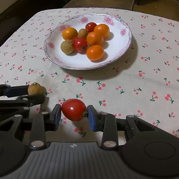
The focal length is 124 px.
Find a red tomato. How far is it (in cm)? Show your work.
Position in the image: (74, 109)
Edges: (68, 119), (77, 99)
Span in the image = √((77 − 68)² + (119 − 99)²) = 22 px
Physical span ≈ 2.6 cm
Distance from the camera = focal length × physical span / span in the image = 124 × 2.6 / 22 = 14.7 cm
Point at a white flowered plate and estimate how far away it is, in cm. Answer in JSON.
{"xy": [125, 43], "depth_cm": 21.4}
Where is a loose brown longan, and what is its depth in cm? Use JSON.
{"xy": [36, 89], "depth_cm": 21.6}
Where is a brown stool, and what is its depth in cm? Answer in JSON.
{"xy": [99, 2], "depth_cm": 41.9}
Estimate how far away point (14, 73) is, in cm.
28.6
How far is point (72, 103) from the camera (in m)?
0.139
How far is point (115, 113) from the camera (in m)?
0.179
